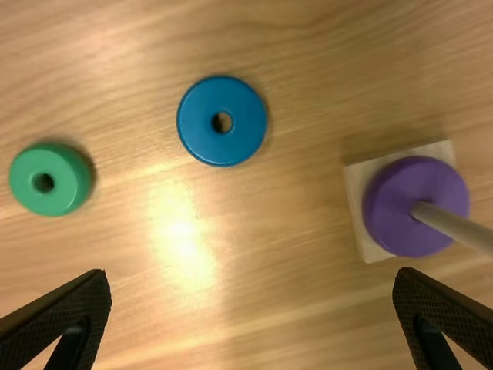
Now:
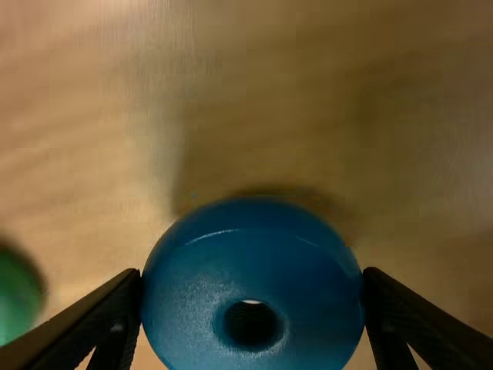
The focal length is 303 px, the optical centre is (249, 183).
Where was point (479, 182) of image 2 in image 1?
[303, 112]
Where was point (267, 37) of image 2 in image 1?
[210, 50]
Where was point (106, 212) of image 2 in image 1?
[135, 128]
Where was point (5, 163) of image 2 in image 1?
[91, 102]
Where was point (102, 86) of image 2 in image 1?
[142, 67]
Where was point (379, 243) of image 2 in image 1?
[265, 145]
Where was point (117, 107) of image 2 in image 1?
[148, 76]
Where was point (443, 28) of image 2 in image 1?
[275, 49]
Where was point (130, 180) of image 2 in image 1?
[149, 111]
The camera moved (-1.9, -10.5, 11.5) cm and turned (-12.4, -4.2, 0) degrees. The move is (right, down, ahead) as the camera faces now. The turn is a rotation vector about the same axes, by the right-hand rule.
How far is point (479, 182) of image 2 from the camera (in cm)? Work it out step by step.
Same point in image 1: (303, 112)
Lens distortion: small
Without the rotation = (303, 112) rotated by (12.4, 4.2, 0) degrees = (332, 36)
Disparity in x = 332 - 479 = -147 px
Pixels from centre = 332 - 249 = 83 px
Depth = (focal length · move right - pixels from centre · move ahead) / disparity = (303 · (-1.9) - 83 · 11.5) / (-147) = (-575.7 - 954.5) / (-147) = -1530.2 / (-147) = 10.4 cm
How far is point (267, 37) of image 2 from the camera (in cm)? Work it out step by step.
Same point in image 1: (210, 50)
Lens distortion: small
Without the rotation = (210, 50) rotated by (12.4, 4.2, 0) degrees = (229, -37)
Disparity in y = -37 - 37 = -74 px
Pixels from centre = -37 - 183 = -220 px
Depth = (focal length · move down - pixels from centre · move ahead) / disparity = (303 · (-10.5) - (-220) · 11.5) / (-74) = (-3181.5 - (-2530)) / (-74) = -651.5 / (-74) = 8.8 cm
